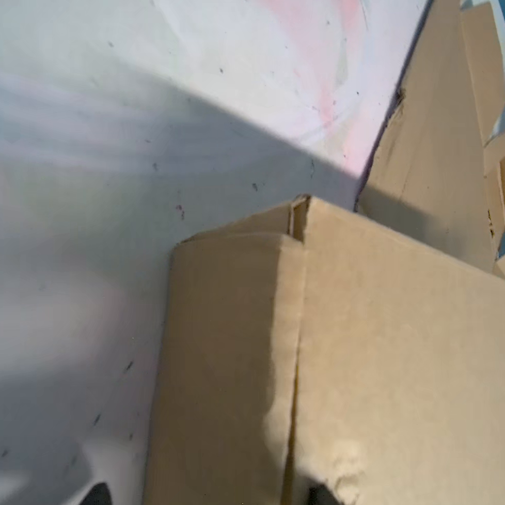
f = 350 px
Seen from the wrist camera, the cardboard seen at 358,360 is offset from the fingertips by 1.7 in right.
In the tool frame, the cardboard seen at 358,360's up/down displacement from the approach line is 1.2 in up.
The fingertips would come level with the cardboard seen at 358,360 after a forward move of 0.6 in.
